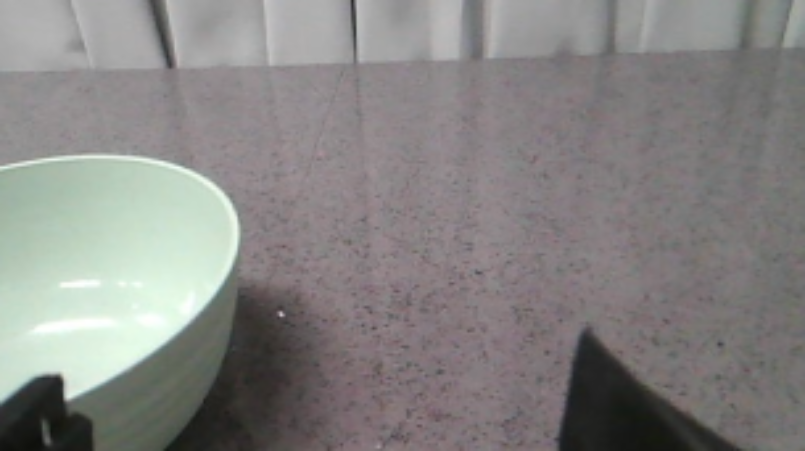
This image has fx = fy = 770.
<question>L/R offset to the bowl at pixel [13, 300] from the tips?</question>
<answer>Left by 15.9 cm.</answer>
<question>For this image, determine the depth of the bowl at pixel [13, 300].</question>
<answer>41.0 cm.</answer>
